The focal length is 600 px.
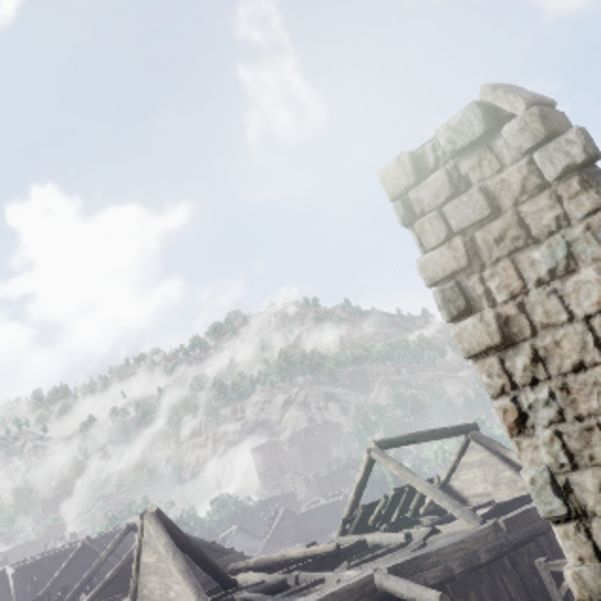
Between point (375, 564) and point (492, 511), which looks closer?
point (375, 564)

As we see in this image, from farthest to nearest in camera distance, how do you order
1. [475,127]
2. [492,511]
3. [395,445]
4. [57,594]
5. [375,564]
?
1. [57,594]
2. [395,445]
3. [492,511]
4. [375,564]
5. [475,127]

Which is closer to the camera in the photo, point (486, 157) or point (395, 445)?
point (486, 157)

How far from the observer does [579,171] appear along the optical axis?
614cm

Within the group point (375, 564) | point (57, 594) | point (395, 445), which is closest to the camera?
point (375, 564)

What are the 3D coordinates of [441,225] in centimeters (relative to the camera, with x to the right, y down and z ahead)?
(156, -93, 712)

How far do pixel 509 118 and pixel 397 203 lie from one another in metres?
1.61

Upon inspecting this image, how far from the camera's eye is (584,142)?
5987 mm

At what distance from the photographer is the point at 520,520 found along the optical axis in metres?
21.4

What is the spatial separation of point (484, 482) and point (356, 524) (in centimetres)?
548

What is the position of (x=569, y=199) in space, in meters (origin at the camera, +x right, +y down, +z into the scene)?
(2.58, -1.06, 6.20)

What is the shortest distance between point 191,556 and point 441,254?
58.7ft

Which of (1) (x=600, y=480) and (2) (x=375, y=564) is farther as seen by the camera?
(2) (x=375, y=564)

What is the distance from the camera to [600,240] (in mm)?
6086

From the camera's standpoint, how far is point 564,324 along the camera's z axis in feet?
21.1

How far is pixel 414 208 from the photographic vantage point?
7.38 m

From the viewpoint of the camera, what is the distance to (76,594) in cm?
3309

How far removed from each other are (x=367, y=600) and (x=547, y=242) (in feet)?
46.5

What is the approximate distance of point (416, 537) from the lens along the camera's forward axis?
2201 cm

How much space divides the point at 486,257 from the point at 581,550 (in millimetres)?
2880

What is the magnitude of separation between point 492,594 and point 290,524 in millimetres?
43870

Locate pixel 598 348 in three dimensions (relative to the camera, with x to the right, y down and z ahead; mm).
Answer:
(2730, 353, 6257)

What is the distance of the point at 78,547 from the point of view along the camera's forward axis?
1668 inches
